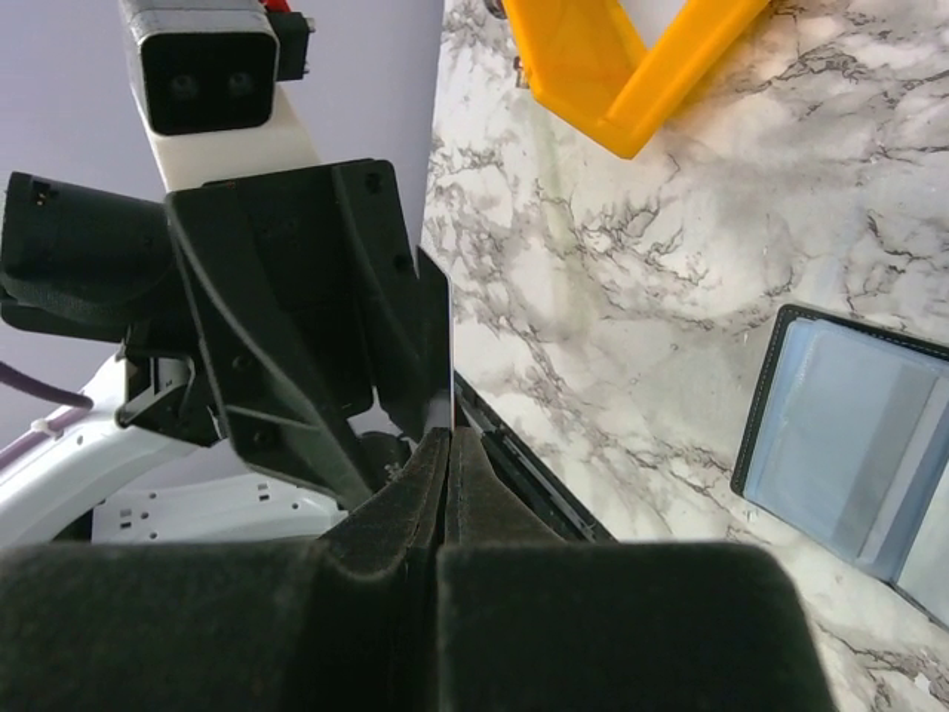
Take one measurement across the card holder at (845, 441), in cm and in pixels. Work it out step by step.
Physical span ≈ 9.9 cm
Opposite edges: (837, 553), (900, 335)
Span in pixels = √((900 - 837)² + (553 - 335)²) = 227 px
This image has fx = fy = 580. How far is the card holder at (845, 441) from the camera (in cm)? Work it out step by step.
Depth = focal length × physical span / span in pixels = 580 × 9.9 / 227 = 25.3 cm
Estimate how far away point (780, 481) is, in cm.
28.1
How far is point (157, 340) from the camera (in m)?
0.29
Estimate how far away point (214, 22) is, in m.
0.17
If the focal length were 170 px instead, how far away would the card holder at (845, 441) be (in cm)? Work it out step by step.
Depth = focal length × physical span / span in pixels = 170 × 9.9 / 227 = 7.4 cm
